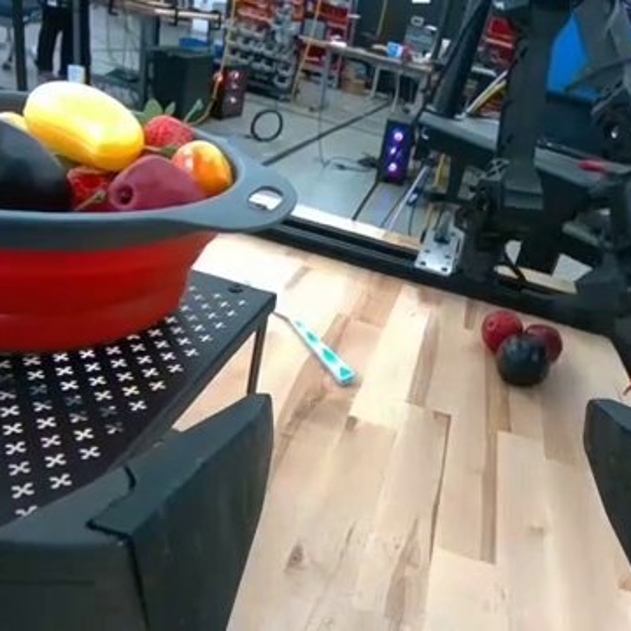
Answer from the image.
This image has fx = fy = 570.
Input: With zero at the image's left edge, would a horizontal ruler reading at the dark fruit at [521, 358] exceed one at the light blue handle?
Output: yes
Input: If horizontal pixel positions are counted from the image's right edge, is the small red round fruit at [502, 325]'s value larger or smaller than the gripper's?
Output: smaller
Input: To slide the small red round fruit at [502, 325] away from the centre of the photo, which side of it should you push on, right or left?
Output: left
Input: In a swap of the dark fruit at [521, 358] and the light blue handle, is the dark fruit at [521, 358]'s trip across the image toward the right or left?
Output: left
